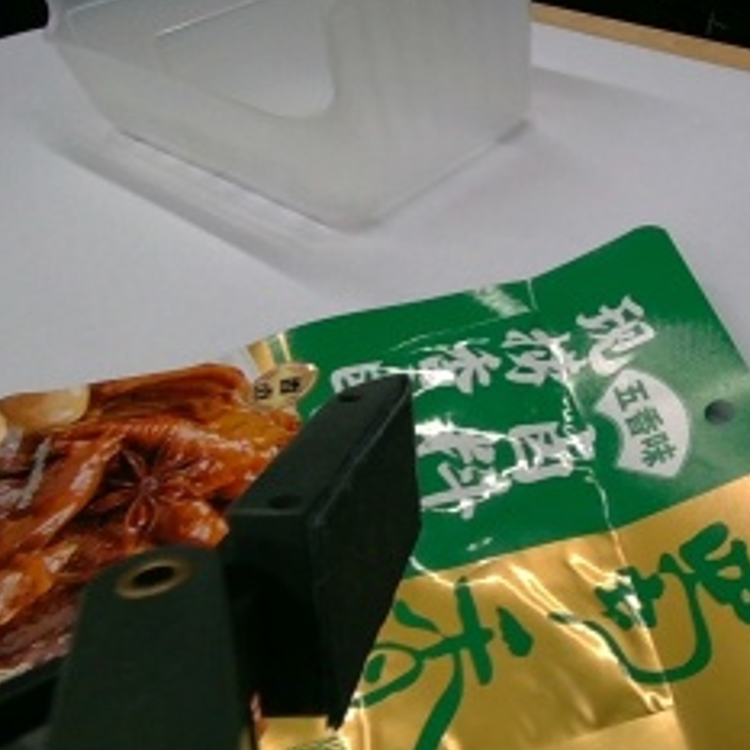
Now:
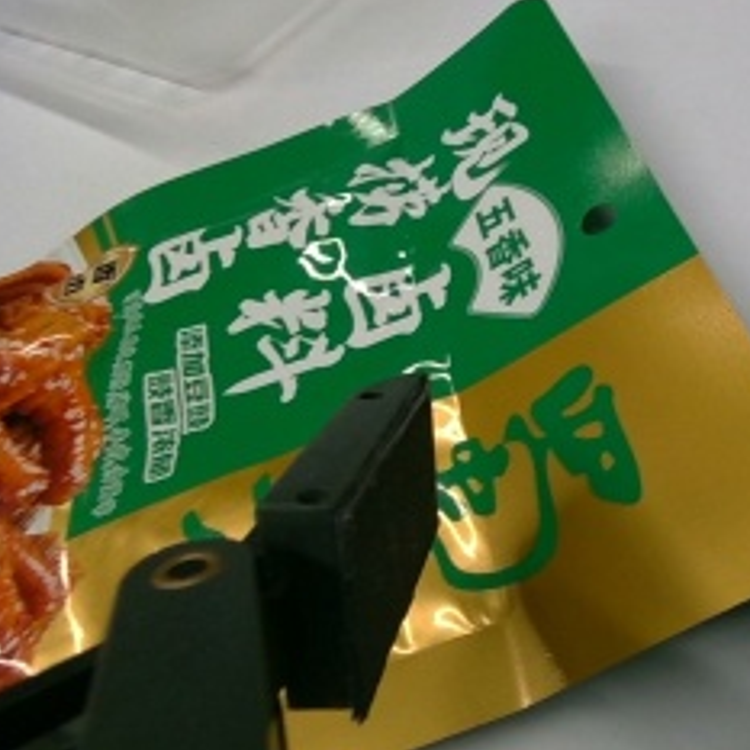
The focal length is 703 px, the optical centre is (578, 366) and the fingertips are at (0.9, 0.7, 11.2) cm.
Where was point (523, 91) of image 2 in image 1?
[647, 298]
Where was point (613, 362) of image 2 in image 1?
[743, 523]
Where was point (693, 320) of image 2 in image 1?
out of view
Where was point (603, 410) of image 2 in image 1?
[740, 558]
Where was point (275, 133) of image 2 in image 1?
[423, 286]
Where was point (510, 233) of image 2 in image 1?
[645, 409]
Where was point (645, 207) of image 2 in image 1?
out of view
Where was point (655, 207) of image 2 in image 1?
out of view
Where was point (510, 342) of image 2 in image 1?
[655, 496]
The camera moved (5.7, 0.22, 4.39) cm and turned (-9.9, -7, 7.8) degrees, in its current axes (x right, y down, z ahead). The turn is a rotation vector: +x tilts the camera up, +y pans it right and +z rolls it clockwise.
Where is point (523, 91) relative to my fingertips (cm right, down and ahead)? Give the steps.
Match in image 1: (647, 298)
Lens distortion: small
Without the rotation = (647, 298) rotated by (9.9, 7, -7.8) degrees = (720, 154)
Parallax in x = 720 - 523 = 197 px
Pixels from centre = 720 - 578 = 142 px
Depth = (focal length × move right - pixels from centre × move ahead) / parallax = (703 × 5.7 - 142 × 4.39) / 197 = (4007.1 - 623.38) / 197 = 3383.72 / 197 = 17.2 cm
Right of the camera = (x - centre x) × depth / focal length = (523 - 578) × 17.2 / 703 = -1.3 cm
Down from the camera = (y - centre y) × depth / focal length = (91 - 366) × 17.2 / 703 = -6.7 cm
From the fingertips = (right, down, depth) - fingertips = (-1.3, -6.7, 17.2) - (0.9, 0.7, 11.2) = (-2.2, -7.4, 6.0) cm
Between the fingers? no
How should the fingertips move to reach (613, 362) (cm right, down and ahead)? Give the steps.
Match in image 1: (743, 523)
Lens distortion: small
Without the rotation = (743, 523) rotated by (9.9, 7, -7.8) degrees = (844, 373)
Parallax in x = 844 - 613 = 231 px
Pixels from centre = 844 - 578 = 266 px
Depth = (focal length × move right - pixels from centre × move ahead) / parallax = (703 × 5.7 - 266 × 4.39) / 231 = (4007.1 - 1167.74) / 231 = 2839.36 / 231 = 12.3 cm
Right of the camera = (x - centre x) × depth / focal length = (613 - 578) × 12.3 / 703 = 0.6 cm
Down from the camera = (y - centre y) × depth / focal length = (362 - 366) × 12.3 / 703 = -0.1 cm
From the fingertips = (right, down, depth) - fingertips = (0.6, -0.1, 12.3) - (0.9, 0.7, 11.2) = (-0.3, -0.8, 1.1) cm
Between the fingers? maybe
